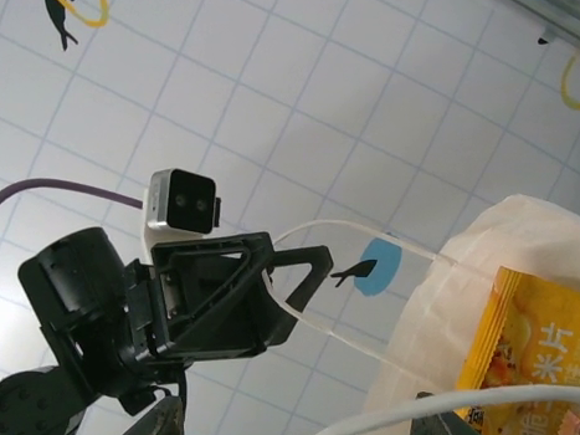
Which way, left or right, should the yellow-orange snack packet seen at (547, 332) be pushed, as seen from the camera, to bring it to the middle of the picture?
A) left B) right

A

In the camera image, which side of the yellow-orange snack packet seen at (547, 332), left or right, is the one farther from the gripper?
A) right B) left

A

